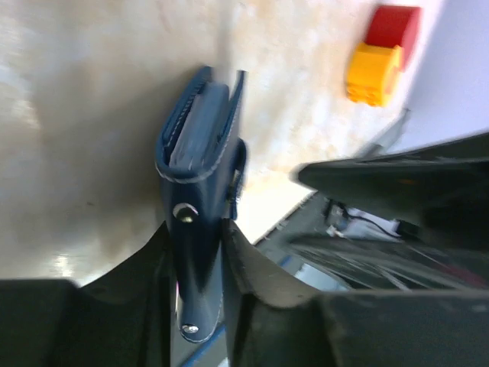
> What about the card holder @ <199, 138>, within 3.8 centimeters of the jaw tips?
no
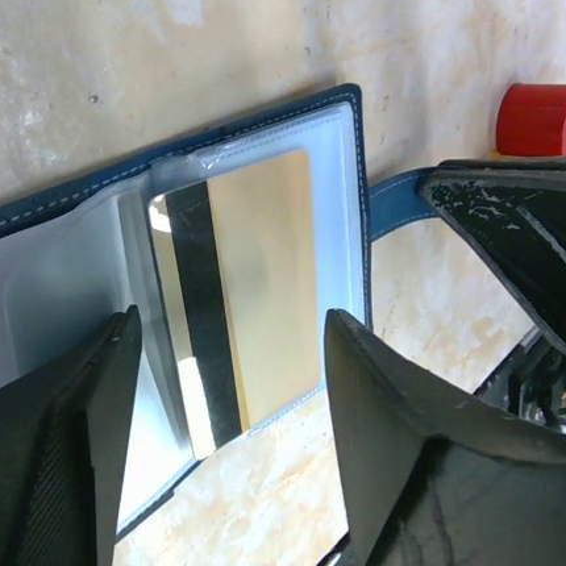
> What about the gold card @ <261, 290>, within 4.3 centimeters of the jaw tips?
yes
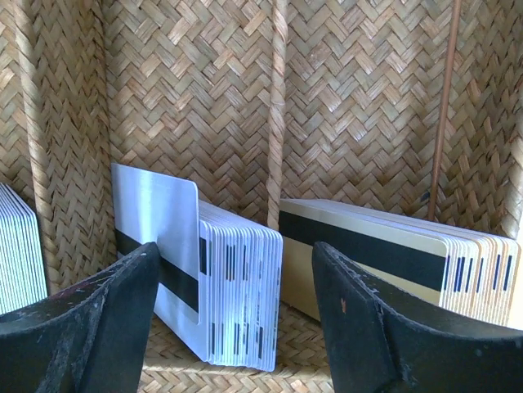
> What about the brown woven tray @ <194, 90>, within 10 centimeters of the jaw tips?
yes
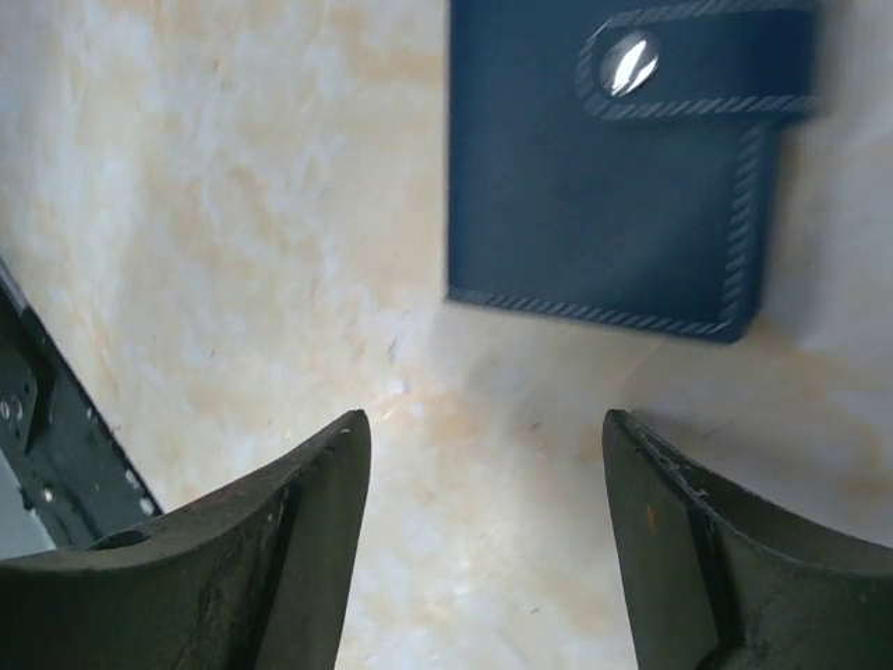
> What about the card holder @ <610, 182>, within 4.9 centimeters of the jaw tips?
no
